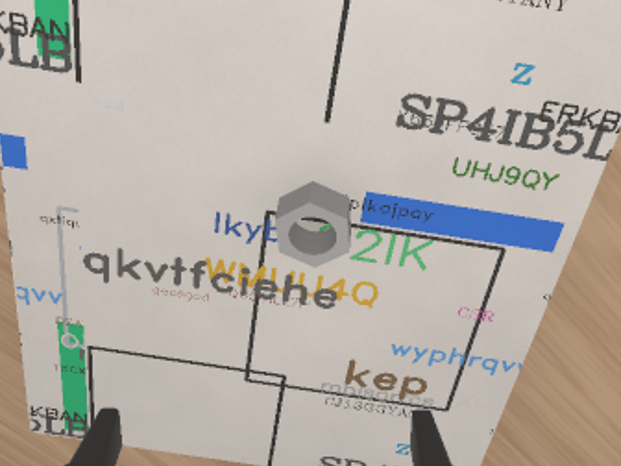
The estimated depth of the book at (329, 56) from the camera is 21.2 centimeters.
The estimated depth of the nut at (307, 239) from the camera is 24.3 centimeters.
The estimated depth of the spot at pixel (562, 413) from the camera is 31.6 centimeters.
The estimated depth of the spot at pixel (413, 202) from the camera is 23.7 centimeters.
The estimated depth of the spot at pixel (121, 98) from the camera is 22.5 centimeters.
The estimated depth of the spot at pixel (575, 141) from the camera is 22.1 centimeters.
